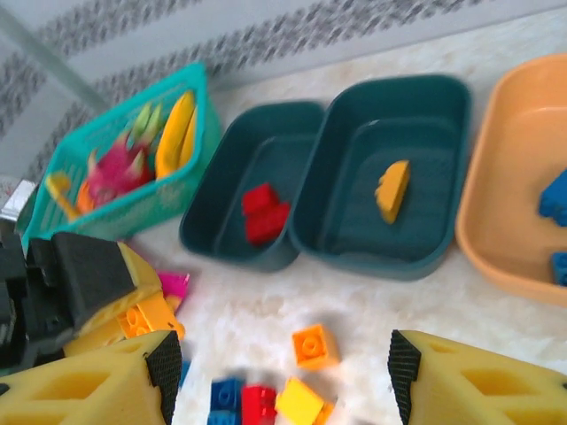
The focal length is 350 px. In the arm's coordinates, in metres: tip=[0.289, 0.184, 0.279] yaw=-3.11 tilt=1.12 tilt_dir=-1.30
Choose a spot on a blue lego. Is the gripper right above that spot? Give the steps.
Blue lego: pixel (225, 391)
Spot straight below the gripper: (425, 420)
Offset right in the picture ~ -0.190 m
Offset up in the picture ~ 0.033 m
Picture right, in the arm's axes = (cos(yaw), sin(yaw)) = (cos(-3.11), sin(-3.11)) = (-1.000, -0.032)
Picture up, in the arm's axes = (-sin(yaw), cos(yaw)) = (0.032, -1.000)
Move = offset right * picture right + offset up * picture up = -0.190 * (-1.000, -0.032) + 0.033 * (0.032, -1.000) = (0.191, -0.027) m
Goal = tip + move = (0.289, 0.184) + (0.191, -0.027) = (0.480, 0.157) m
Distance to move = sqrt(0.191**2 + (-0.027)**2) = 0.193 m
Lined up (within 0.02 m)? 0.193 >= 0.02, so no
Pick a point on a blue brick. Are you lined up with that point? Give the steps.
Blue brick: pixel (560, 257)
Spot straight below the gripper: (425, 420)
Offset right in the picture ~ 0.137 m
Offset up in the picture ~ 0.111 m
Picture right, in the arm's axes = (cos(yaw), sin(yaw)) = (cos(-3.11), sin(-3.11)) = (-1.000, -0.032)
Picture up, in the arm's axes = (-sin(yaw), cos(yaw)) = (0.032, -1.000)
Move = offset right * picture right + offset up * picture up = 0.137 * (-1.000, -0.032) + 0.111 * (0.032, -1.000) = (-0.133, -0.115) m
Goal = tip + move = (0.289, 0.184) + (-0.133, -0.115) = (0.156, 0.069) m
Distance to move = sqrt((-0.133)**2 + (-0.115)**2) = 0.176 m
Lined up (within 0.02 m)? 0.176 >= 0.02, so no
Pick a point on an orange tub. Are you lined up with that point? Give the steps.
Orange tub: pixel (508, 243)
Spot straight below the gripper: (425, 420)
Offset right in the picture ~ 0.110 m
Offset up in the picture ~ 0.143 m
Picture right, in the arm's axes = (cos(yaw), sin(yaw)) = (cos(-3.11), sin(-3.11)) = (-1.000, -0.032)
Picture up, in the arm's axes = (-sin(yaw), cos(yaw)) = (0.032, -1.000)
Move = offset right * picture right + offset up * picture up = 0.110 * (-1.000, -0.032) + 0.143 * (0.032, -1.000) = (-0.105, -0.147) m
Goal = tip + move = (0.289, 0.184) + (-0.105, -0.147) = (0.184, 0.037) m
Distance to move = sqrt((-0.105)**2 + (-0.147)**2) = 0.181 m
Lined up (within 0.02 m)? 0.181 >= 0.02, so no
